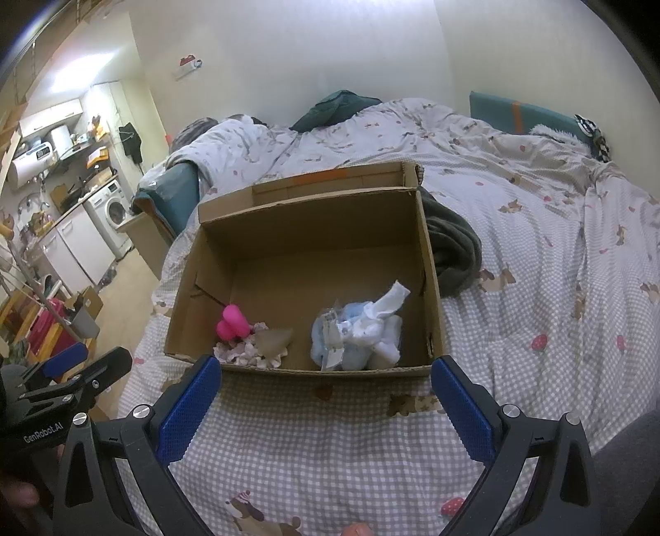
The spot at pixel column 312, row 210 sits 11 inches from the camera.
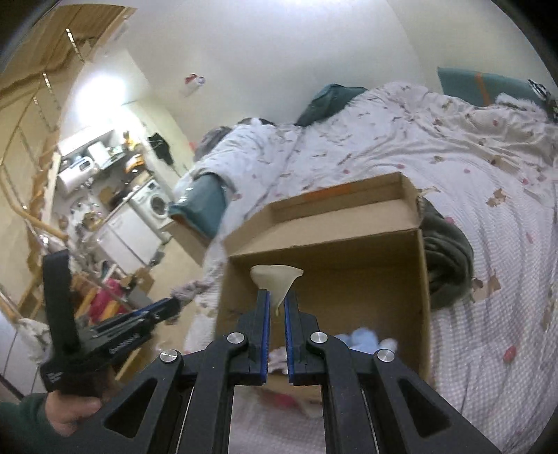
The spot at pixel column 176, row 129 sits 122 inches from the camera.
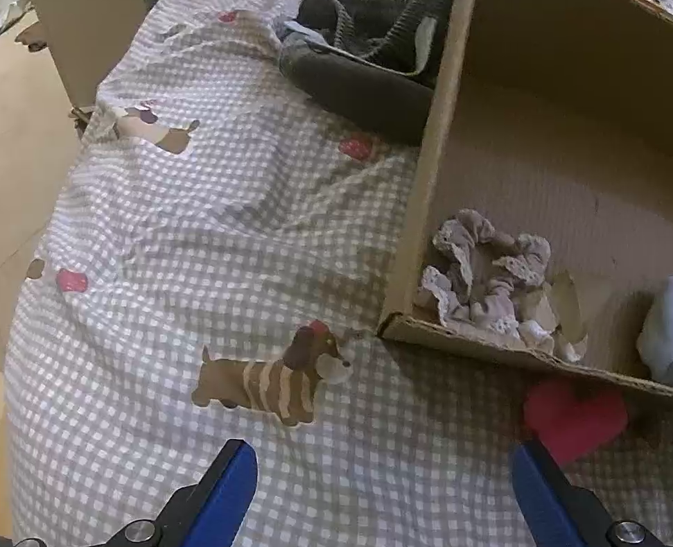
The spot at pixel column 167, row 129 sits 11 inches from the camera.
